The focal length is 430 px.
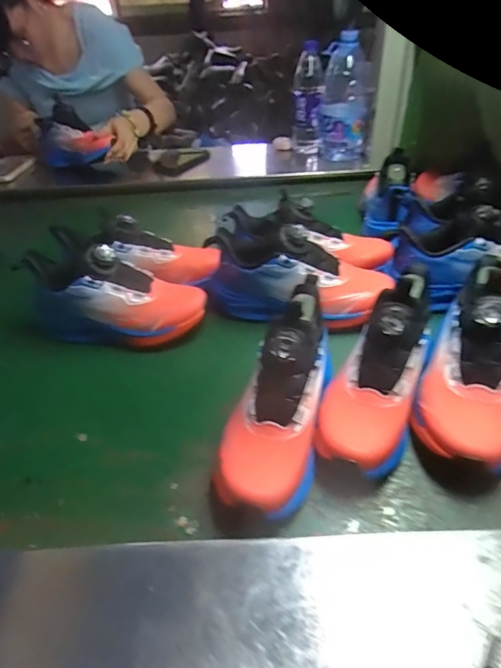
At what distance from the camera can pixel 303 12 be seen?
129.3 cm

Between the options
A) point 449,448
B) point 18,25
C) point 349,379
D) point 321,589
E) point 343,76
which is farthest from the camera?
point 18,25

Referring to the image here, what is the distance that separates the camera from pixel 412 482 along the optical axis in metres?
0.403

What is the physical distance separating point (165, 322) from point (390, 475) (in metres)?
0.319

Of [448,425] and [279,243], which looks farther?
[279,243]

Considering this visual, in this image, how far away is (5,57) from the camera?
1.045 meters

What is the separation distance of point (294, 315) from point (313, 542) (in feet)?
0.618

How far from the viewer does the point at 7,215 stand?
2.839 feet

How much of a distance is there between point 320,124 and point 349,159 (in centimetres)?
10.9

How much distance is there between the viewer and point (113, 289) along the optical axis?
0.547m

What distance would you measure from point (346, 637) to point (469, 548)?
0.384 ft

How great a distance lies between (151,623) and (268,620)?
0.268 ft

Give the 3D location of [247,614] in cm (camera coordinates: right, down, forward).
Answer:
(-0.2, 19.3, 29.8)

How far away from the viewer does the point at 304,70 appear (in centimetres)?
100.5

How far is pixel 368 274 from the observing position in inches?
23.27

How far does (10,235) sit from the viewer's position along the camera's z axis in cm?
85.9

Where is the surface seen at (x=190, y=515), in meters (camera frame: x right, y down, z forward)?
(-0.054, 0.164, 0.390)

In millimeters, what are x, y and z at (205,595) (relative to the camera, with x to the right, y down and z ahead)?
(-32, 186, 308)

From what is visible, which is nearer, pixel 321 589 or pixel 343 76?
pixel 321 589

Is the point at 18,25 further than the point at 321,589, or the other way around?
the point at 18,25

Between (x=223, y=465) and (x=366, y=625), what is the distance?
0.513 feet

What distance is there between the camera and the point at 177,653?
0.286m

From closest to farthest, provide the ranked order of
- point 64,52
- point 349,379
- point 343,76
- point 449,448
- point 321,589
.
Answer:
point 321,589
point 449,448
point 349,379
point 343,76
point 64,52
